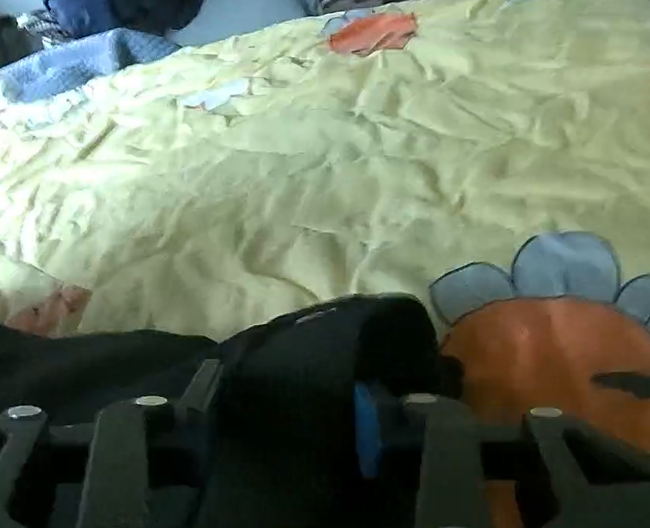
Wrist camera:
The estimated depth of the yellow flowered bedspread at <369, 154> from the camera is 12.7 inches.
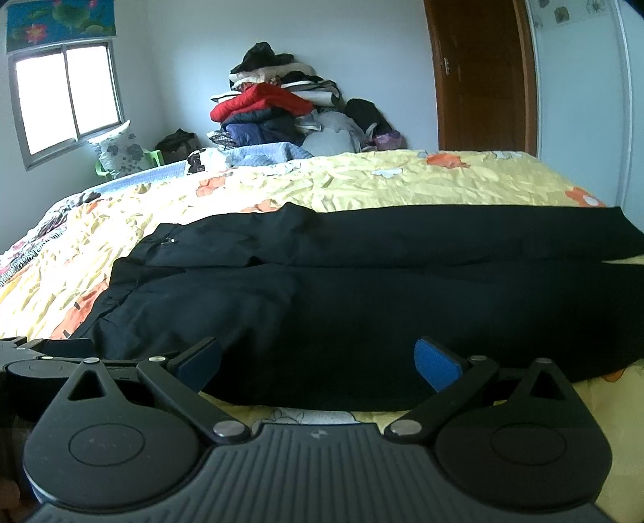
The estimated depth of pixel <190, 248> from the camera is 14.7 inches.
